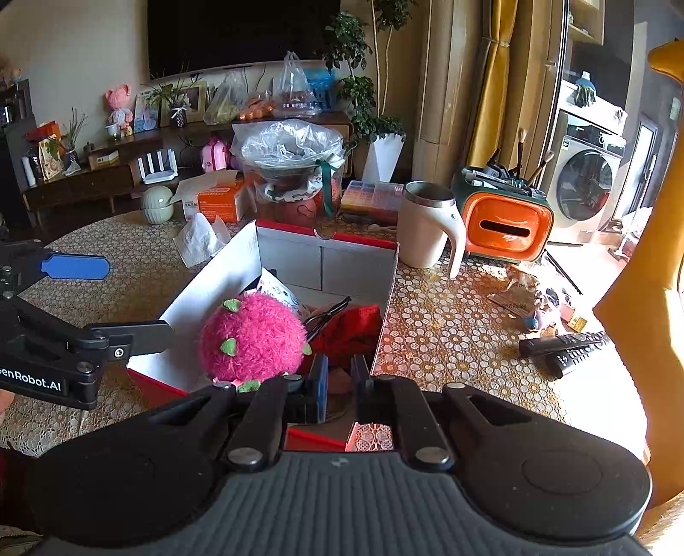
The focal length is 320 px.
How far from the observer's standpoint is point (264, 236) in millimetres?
451

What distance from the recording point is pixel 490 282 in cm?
53.3

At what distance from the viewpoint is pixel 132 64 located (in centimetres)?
140.1

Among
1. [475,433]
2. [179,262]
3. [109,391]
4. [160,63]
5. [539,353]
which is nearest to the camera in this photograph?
[475,433]

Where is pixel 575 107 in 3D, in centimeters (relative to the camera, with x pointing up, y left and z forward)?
(95.9, -127.4, 116.5)

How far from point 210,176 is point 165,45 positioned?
163.2 centimetres

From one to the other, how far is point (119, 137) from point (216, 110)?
2.694 feet

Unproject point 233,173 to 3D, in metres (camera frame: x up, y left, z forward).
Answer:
(0.242, 0.227, 0.633)

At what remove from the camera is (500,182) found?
511 millimetres

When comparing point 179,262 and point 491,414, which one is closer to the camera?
point 491,414

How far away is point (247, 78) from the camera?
1.64 m

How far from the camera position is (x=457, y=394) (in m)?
0.08

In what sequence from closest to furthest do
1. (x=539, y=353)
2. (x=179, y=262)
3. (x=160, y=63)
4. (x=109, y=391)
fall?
(x=109, y=391) → (x=539, y=353) → (x=179, y=262) → (x=160, y=63)

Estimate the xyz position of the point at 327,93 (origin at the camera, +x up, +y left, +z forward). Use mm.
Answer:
(1176, 71, 1712)

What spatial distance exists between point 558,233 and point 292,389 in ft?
7.07

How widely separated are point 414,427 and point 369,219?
0.62m

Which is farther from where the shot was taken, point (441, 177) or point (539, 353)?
point (441, 177)

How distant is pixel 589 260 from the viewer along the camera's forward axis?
5.329ft

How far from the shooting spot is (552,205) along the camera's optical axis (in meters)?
1.55

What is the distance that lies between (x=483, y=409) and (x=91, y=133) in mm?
2703

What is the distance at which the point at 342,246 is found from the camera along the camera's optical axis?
1.430 feet

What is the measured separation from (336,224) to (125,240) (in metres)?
0.49
